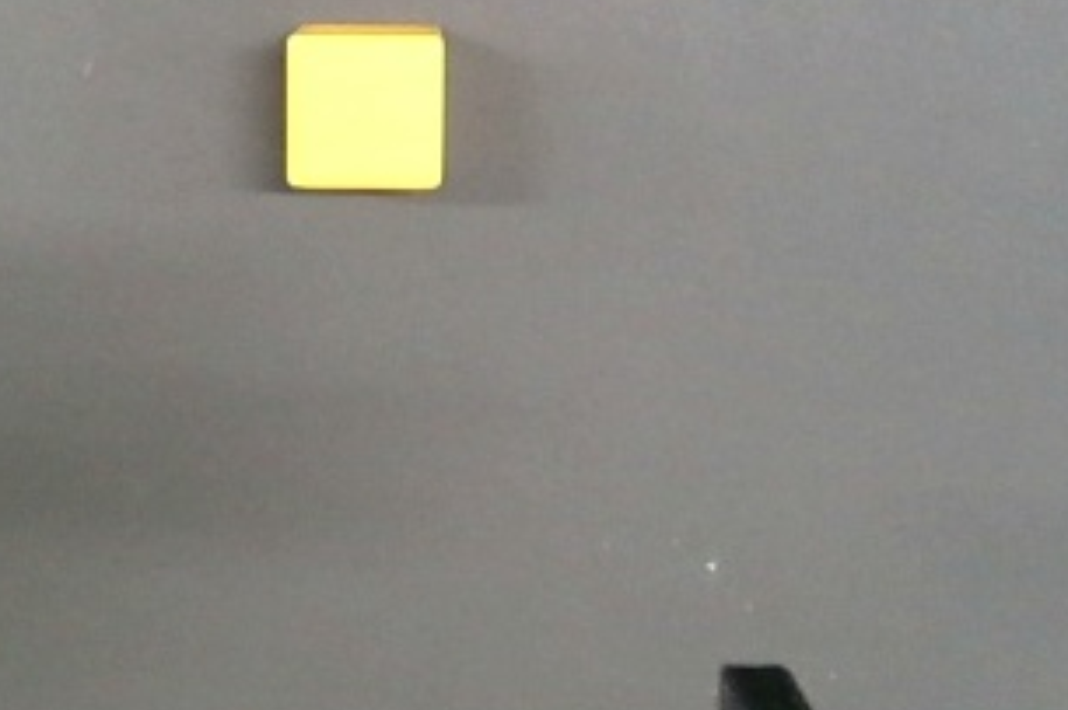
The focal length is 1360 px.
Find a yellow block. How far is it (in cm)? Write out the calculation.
Pixel: (362, 103)
Opposite edges: (365, 26), (365, 190)
Size in pixels = 190 - 26 = 164 px
Real size ≈ 5.3 cm
Depth = focal length × real size / size in pixels = 1360 × 5.3 / 164 = 44.0 cm
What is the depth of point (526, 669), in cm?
52.9
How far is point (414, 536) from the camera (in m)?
0.52
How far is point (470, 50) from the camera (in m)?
0.48
